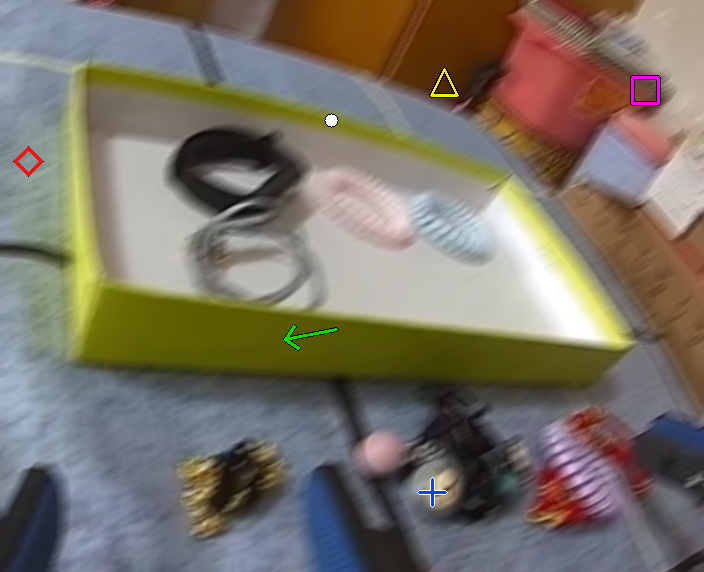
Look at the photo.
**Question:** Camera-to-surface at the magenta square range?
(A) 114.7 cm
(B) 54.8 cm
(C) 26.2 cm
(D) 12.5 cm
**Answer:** A

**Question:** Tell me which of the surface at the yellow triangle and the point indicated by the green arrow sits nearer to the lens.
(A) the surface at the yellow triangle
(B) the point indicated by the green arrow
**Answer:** B

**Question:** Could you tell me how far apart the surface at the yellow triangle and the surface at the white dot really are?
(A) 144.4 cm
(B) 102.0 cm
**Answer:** B

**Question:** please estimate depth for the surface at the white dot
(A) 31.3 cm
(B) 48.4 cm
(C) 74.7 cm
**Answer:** A

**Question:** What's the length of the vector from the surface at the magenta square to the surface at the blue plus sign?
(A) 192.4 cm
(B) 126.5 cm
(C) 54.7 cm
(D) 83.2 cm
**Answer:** B

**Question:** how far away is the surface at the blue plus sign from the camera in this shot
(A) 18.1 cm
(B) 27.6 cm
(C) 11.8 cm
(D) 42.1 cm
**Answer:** A

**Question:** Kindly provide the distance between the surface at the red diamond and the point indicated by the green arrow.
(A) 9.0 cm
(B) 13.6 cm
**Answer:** B

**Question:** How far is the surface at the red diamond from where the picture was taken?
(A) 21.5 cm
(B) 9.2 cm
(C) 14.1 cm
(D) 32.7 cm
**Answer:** A

